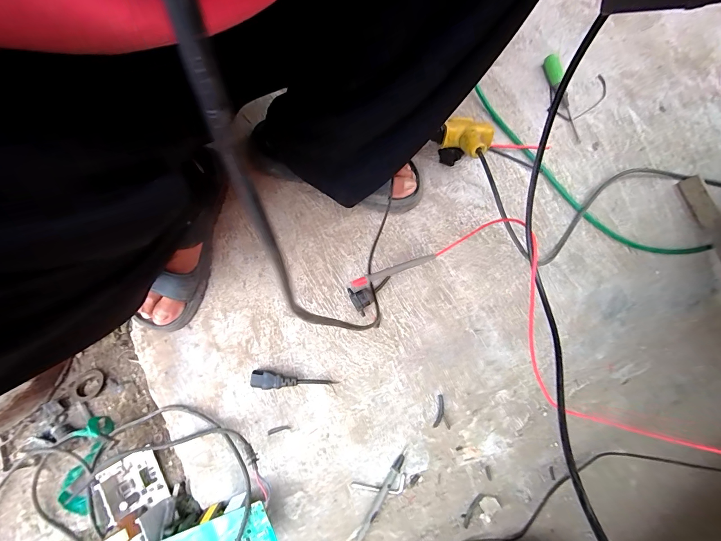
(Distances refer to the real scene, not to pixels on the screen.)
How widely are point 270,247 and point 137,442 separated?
36.4 centimetres

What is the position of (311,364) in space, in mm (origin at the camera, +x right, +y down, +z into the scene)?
(-71, 136, 469)

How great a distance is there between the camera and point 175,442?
17.48 inches

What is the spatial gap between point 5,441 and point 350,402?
539mm

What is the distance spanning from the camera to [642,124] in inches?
22.91

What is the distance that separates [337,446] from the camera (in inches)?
18.02

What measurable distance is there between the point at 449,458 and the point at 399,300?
0.243 meters

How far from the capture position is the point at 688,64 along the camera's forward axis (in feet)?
2.029

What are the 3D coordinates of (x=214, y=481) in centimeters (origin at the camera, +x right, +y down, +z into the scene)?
(-19.9, 28.6, 44.0)

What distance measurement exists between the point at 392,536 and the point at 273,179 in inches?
22.03

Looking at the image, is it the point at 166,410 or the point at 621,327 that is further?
the point at 621,327

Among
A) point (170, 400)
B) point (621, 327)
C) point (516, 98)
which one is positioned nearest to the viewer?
point (170, 400)

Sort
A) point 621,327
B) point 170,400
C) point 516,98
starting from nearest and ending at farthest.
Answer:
point 170,400
point 621,327
point 516,98

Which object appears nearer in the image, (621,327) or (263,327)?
(263,327)

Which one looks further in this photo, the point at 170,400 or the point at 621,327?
the point at 621,327

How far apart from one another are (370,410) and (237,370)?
20.1 centimetres

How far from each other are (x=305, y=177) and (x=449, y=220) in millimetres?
243

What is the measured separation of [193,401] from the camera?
454 mm

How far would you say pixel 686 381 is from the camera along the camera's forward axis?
0.534m

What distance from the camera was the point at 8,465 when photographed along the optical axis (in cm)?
48.3

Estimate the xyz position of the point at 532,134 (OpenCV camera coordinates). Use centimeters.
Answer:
(30.5, -24.1, 57.4)

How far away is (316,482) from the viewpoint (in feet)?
1.481

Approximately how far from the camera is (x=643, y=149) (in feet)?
1.854
